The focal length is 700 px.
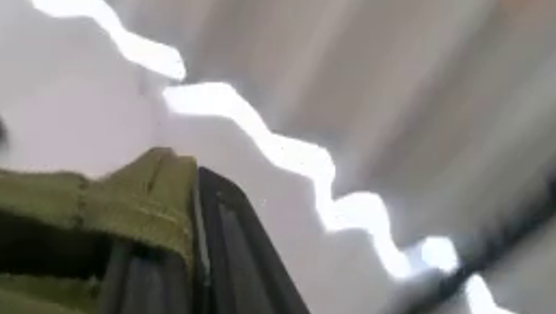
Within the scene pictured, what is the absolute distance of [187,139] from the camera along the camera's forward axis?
1450 millimetres

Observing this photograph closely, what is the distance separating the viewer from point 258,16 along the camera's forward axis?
55.41 inches

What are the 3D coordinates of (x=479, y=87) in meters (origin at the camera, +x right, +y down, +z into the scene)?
(0.322, -0.112, 1.269)

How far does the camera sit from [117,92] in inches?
58.01

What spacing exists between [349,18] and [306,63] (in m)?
0.126

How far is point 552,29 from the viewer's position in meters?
1.178

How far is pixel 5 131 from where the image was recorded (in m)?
1.273

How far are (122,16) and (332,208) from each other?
629 millimetres

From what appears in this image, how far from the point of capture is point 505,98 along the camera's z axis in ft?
4.123

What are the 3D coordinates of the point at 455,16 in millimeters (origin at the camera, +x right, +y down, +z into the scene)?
(274, -223, 1227)

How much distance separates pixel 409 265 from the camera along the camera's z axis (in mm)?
1459

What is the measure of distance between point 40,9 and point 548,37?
1018mm

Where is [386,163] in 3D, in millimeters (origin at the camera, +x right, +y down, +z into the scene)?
(194, 15, 1396)

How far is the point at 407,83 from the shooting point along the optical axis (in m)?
1.314

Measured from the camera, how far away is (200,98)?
153.1cm

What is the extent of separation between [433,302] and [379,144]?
0.682 metres
